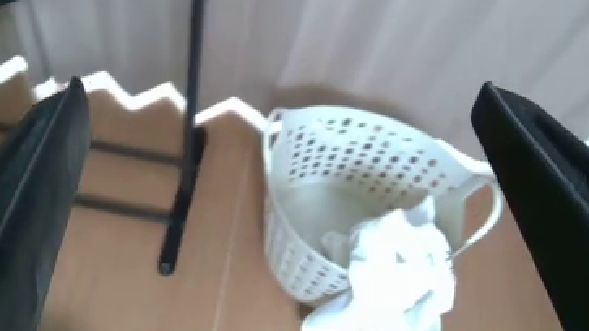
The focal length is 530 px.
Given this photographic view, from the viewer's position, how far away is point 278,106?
143.9cm

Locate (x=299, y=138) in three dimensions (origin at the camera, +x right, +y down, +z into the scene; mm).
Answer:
(7, -61, 1192)

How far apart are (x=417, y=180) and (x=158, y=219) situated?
62.8 cm

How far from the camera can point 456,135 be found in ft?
4.826

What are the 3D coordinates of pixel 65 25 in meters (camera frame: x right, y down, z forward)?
(-0.568, -0.346, 1.218)

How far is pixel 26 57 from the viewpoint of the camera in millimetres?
1259

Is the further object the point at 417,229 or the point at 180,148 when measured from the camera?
the point at 180,148

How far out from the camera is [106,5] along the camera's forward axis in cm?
115.9

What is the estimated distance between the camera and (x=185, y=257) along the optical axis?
49.10 inches

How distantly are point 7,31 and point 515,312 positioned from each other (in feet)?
4.893

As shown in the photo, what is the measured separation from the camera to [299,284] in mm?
1137

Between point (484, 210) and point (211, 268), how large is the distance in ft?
2.028

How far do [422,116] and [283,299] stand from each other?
600mm

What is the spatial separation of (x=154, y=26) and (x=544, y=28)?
0.878m

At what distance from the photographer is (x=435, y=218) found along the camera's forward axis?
1160 millimetres

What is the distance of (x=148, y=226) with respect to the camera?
1263 millimetres

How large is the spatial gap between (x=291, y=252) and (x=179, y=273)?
1.092 ft

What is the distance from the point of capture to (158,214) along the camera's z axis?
4.167ft

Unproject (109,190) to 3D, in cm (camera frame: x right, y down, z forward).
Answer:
(-47.0, 6.5, 128.4)

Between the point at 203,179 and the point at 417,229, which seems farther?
the point at 203,179
